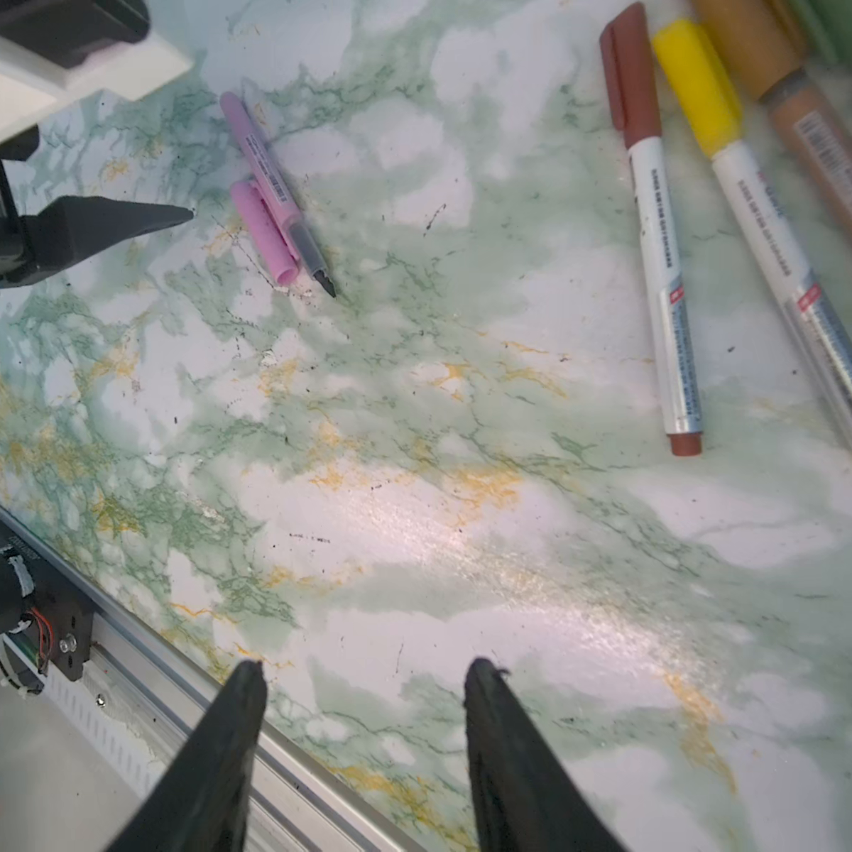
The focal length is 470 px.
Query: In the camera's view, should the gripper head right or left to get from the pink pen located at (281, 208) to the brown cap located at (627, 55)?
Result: right
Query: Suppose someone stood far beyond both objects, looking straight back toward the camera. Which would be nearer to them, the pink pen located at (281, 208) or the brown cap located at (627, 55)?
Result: the pink pen
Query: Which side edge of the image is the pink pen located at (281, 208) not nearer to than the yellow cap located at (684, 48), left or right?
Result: right
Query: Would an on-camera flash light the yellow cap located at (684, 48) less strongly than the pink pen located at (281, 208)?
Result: no
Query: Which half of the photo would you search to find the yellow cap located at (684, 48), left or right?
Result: right
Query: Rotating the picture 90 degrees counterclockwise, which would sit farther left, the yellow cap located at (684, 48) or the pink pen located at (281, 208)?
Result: the yellow cap
